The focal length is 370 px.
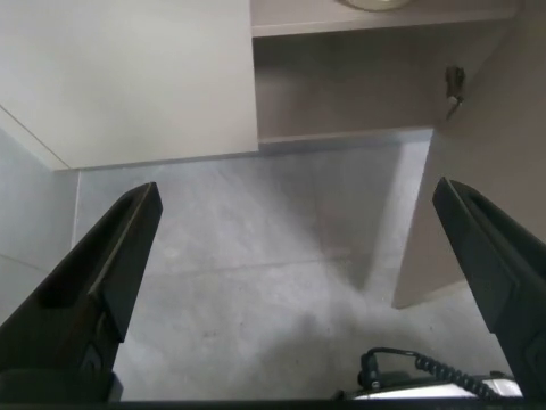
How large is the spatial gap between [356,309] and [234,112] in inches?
18.44

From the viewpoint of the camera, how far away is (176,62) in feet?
1.718

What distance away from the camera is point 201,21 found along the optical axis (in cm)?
46.5

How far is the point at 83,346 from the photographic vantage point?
0.252 ft

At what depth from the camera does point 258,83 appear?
0.785 metres

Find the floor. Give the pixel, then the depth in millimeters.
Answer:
(249, 262), 796 millimeters

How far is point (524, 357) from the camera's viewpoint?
84 mm

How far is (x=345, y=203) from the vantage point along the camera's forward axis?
2.777 feet

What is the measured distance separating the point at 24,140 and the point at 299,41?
57.8 cm

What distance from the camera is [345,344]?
75.6 centimetres

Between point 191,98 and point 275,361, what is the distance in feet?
1.720

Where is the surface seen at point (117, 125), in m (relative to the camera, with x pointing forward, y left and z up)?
(0.640, 0.269, 0.137)

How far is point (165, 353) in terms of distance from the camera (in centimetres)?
73.6

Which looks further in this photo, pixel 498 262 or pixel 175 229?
pixel 175 229

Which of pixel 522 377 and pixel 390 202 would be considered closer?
pixel 522 377

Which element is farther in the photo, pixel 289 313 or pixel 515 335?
pixel 289 313

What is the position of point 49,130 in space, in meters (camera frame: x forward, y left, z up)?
(0.624, 0.379, 0.126)

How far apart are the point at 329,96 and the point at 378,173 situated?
220 millimetres
